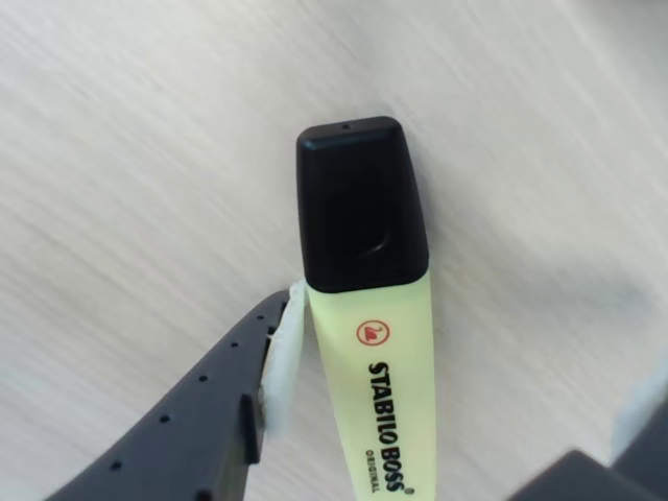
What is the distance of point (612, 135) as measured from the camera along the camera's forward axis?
4.11 inches

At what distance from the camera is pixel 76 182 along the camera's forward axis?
0.373 feet

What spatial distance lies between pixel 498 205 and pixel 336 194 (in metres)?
0.055

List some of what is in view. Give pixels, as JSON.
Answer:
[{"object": "yellow pen", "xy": [382, 344]}]

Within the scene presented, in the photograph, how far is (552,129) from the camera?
104 mm

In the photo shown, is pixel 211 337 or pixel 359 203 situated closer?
pixel 359 203

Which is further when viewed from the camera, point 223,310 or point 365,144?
point 223,310

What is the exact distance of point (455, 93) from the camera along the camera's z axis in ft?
0.332

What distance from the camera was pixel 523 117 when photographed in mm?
103

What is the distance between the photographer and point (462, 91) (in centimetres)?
10.1

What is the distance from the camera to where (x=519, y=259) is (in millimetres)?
120

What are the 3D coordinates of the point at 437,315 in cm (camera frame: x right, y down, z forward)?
(4.8, 1.5, 13.0)

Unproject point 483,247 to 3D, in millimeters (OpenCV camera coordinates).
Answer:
(59, -9, 120)

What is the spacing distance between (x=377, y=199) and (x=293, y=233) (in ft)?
0.105

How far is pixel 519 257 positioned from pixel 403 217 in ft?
0.167

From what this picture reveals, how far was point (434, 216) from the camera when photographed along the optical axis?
0.115 meters

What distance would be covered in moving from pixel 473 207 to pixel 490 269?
0.91 inches
